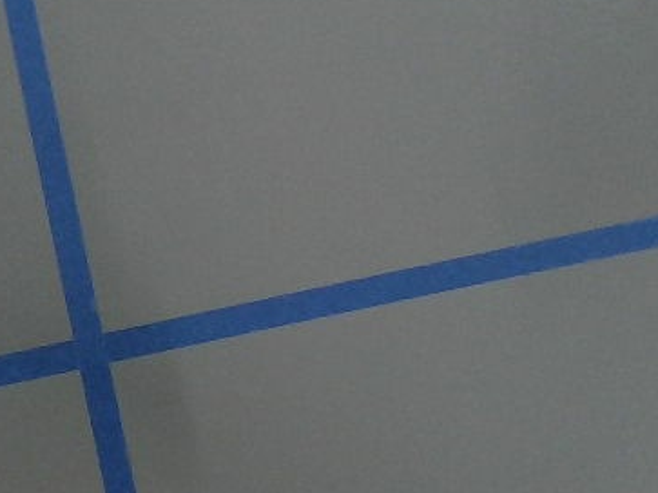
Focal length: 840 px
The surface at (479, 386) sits 282 millimeters from the camera.
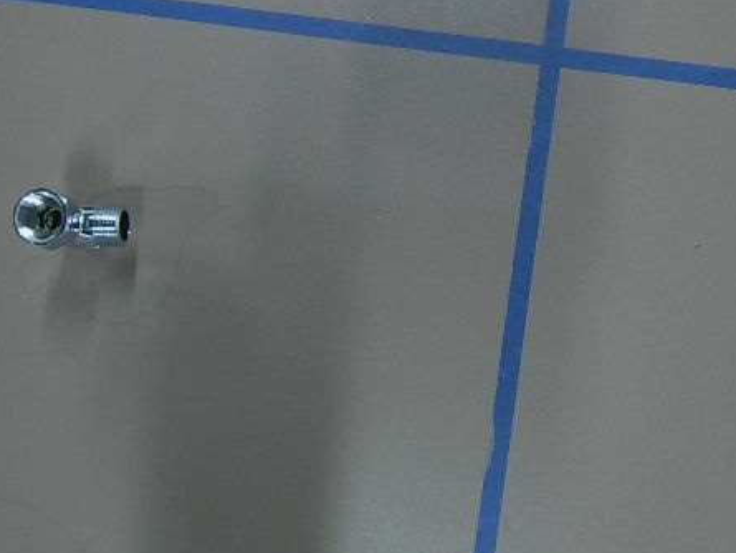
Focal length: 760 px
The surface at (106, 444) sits 378 millimeters from the camera.
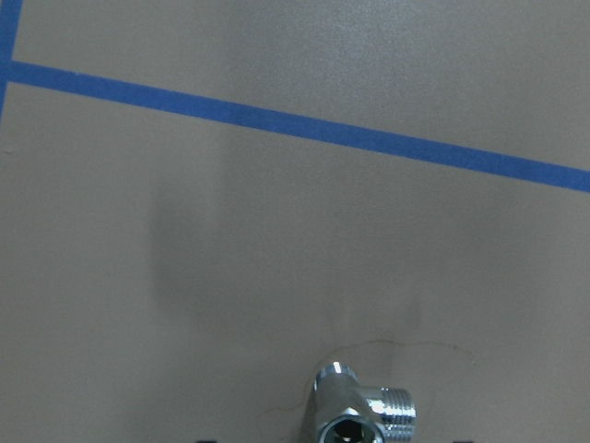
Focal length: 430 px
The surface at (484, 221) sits 205 millimeters from the camera.
